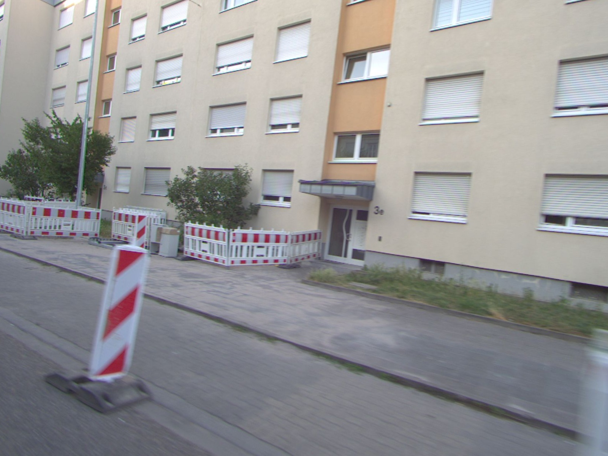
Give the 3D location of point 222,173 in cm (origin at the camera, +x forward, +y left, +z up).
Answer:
(1469, 311, 201)

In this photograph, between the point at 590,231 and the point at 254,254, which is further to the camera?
the point at 254,254

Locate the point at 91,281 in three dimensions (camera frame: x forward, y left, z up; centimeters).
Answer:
(748, 409, -99)

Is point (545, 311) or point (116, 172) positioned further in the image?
point (116, 172)

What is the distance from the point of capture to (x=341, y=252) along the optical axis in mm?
14949

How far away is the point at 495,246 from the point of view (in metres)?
9.78

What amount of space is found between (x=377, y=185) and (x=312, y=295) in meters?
5.31

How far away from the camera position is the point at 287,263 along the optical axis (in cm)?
1189

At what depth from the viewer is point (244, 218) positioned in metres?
14.9

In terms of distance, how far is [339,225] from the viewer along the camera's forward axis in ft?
48.6

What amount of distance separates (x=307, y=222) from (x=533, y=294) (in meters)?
7.51

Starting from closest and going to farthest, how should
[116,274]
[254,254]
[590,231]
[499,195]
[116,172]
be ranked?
[116,274] → [590,231] → [499,195] → [254,254] → [116,172]

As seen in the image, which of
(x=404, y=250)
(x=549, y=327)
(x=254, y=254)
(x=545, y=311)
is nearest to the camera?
(x=549, y=327)

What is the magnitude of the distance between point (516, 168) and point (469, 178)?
124 centimetres

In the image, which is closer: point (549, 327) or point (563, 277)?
point (549, 327)

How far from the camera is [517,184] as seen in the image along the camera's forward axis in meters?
9.54

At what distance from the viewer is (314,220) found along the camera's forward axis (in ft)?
44.4

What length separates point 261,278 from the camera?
31.6ft

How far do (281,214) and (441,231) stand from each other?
6.26 m

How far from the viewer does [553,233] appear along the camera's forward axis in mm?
8975

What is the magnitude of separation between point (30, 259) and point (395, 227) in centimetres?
954

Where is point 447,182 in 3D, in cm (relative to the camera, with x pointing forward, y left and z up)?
(1078, -422, 127)

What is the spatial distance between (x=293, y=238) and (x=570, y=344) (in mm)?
7815
